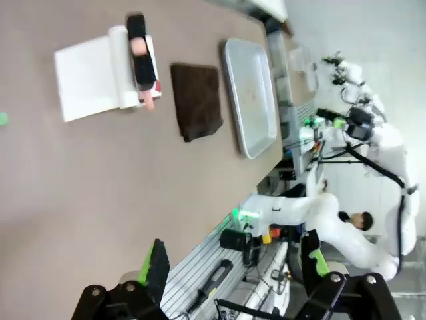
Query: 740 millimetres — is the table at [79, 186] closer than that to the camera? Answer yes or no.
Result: yes
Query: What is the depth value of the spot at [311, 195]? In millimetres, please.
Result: I'd say 2261 millimetres.
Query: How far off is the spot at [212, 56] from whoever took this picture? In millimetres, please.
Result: The depth is 589 millimetres.
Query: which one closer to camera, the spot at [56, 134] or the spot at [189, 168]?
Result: The spot at [56, 134] is closer.
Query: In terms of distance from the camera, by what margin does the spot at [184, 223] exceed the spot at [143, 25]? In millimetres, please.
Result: 292 millimetres, approximately.
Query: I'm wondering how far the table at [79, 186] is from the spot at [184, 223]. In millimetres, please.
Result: Roughly 255 millimetres in a straight line.
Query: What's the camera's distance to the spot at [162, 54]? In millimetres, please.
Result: That's 443 millimetres.
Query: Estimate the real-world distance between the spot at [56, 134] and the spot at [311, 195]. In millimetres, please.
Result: They're about 2341 millimetres apart.
